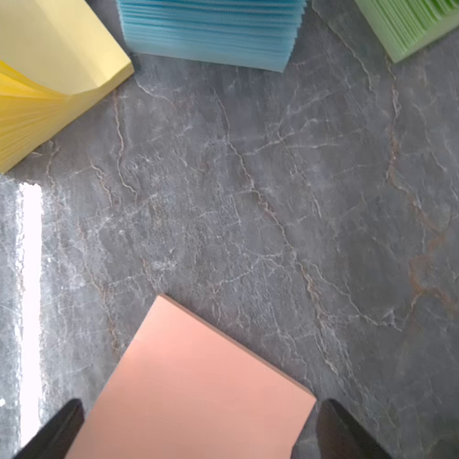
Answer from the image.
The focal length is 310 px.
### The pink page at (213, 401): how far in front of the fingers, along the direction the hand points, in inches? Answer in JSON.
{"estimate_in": 0.7}

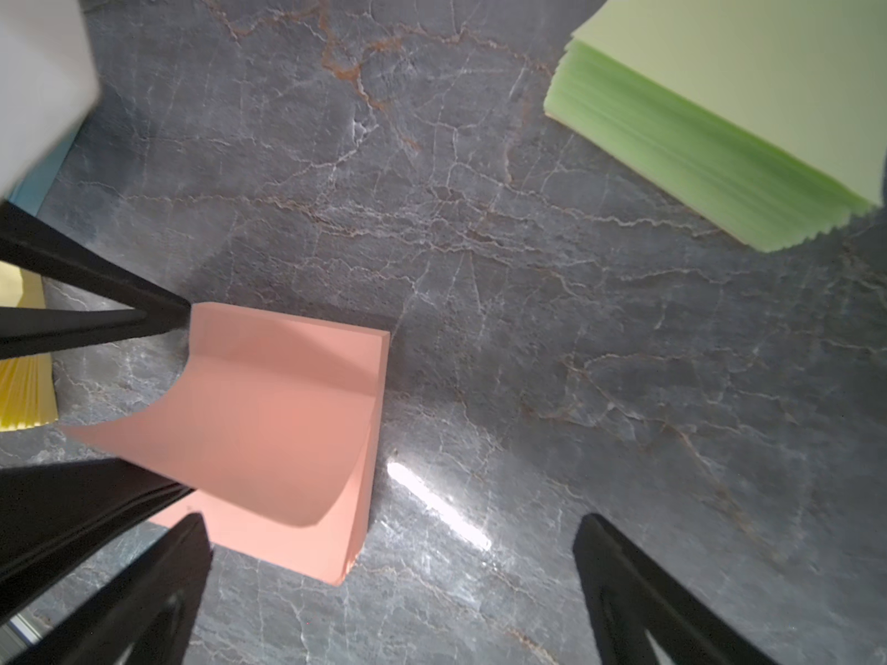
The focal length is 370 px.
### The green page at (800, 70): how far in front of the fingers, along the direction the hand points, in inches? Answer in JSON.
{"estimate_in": 2.0}

